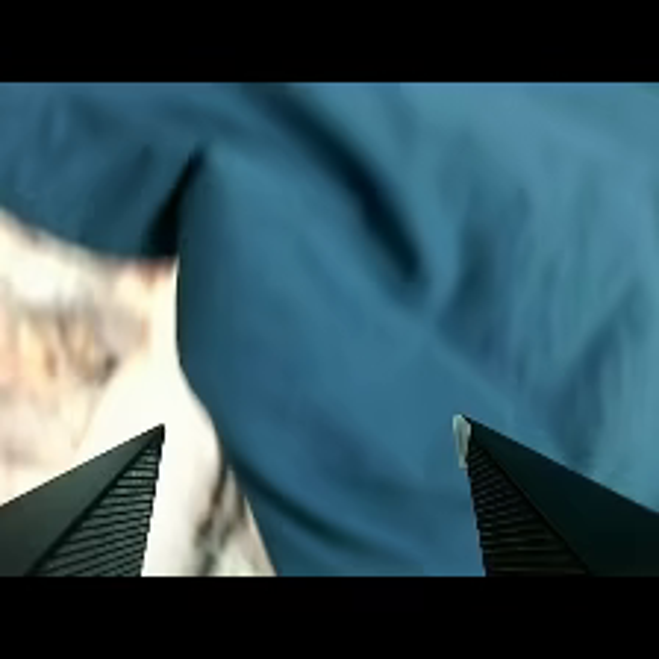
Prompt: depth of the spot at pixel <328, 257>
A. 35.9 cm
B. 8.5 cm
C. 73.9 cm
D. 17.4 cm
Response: A. 35.9 cm

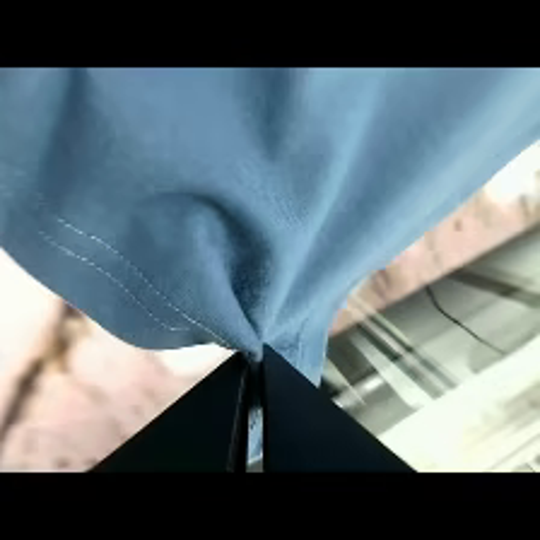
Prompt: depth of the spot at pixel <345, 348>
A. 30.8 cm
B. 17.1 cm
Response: A. 30.8 cm

